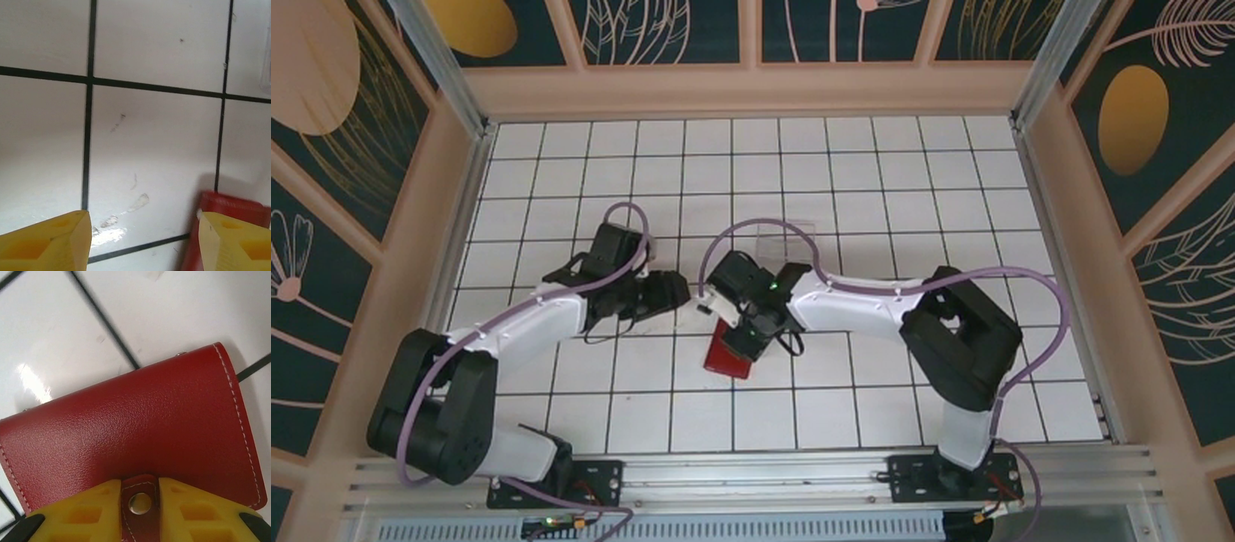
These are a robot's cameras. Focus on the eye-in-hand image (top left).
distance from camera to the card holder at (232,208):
16.7 centimeters
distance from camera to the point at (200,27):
16.3 centimeters
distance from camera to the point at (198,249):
16.5 centimeters
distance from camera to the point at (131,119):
14.7 centimeters
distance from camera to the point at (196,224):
17.4 centimeters
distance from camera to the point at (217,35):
17.1 centimeters
